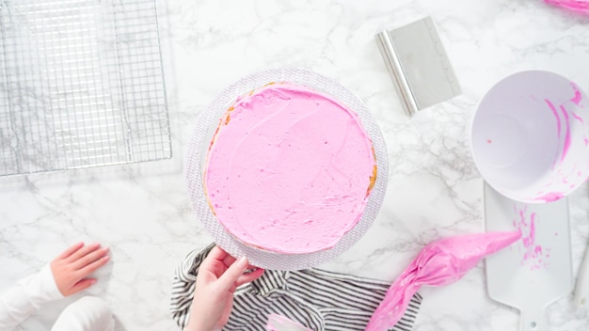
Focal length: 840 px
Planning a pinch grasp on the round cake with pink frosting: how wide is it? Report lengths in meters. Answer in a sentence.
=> That'd be about 0.2 m.
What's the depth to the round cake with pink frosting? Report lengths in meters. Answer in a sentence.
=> It's 1.1 m away.
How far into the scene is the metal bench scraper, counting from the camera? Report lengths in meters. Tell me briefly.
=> Depth: 1.4 m.
